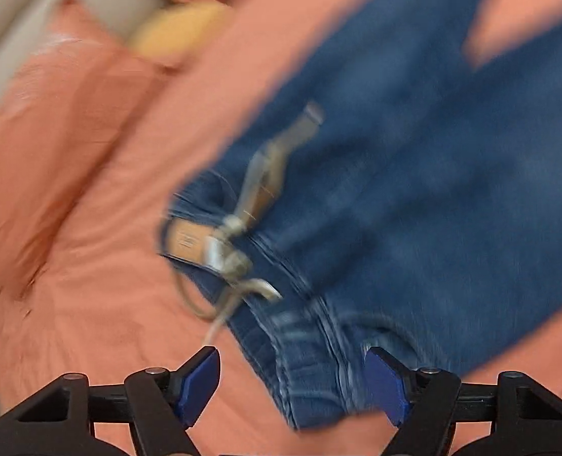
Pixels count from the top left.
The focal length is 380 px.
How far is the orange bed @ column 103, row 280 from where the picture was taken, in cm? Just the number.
54.0
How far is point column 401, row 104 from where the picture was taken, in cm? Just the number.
34.2
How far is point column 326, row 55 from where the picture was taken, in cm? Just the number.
44.1
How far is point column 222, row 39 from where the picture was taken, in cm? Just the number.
67.5
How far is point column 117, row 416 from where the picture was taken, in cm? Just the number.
8.3
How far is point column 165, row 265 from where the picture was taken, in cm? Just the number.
45.2
